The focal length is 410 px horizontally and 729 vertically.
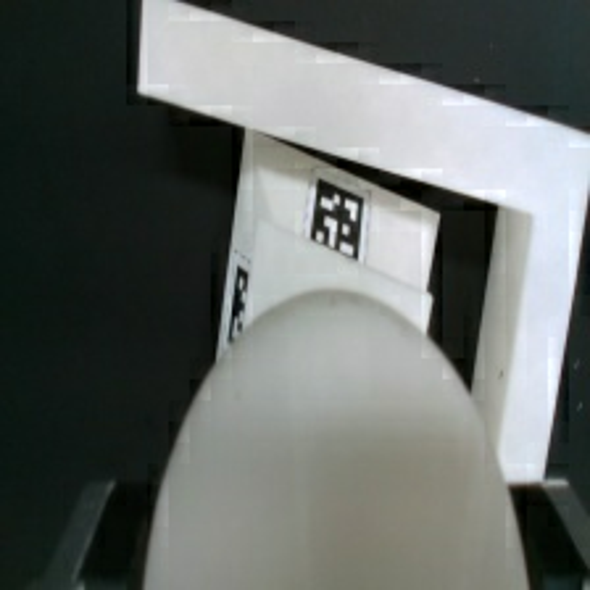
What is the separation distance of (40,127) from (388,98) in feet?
0.50

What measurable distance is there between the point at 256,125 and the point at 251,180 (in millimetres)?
22

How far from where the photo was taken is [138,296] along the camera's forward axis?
0.20 m

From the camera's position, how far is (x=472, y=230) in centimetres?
19.1

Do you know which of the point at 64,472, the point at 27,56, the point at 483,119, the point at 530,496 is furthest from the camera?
the point at 64,472

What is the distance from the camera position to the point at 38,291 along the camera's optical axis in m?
0.20

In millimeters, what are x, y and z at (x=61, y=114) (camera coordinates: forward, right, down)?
(188, -107, -44)

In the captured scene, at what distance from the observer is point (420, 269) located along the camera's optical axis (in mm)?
177

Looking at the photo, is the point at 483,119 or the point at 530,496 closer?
the point at 530,496

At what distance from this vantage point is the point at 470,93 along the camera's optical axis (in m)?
0.18

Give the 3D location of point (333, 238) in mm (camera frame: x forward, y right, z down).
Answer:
(173, 14, -12)

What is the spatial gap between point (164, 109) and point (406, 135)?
106 millimetres

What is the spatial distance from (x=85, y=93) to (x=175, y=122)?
0.132 ft

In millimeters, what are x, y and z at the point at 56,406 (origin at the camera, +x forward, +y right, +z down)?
(203, -118, 32)

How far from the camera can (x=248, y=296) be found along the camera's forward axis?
0.430 ft

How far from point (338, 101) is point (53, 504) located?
0.585ft

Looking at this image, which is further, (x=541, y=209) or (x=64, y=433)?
(x=64, y=433)

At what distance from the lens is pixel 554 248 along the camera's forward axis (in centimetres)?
16.3

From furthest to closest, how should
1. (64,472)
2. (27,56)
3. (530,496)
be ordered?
(64,472) → (27,56) → (530,496)

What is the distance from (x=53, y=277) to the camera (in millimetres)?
196

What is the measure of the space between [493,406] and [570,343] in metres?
0.05

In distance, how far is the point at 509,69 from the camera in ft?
0.60
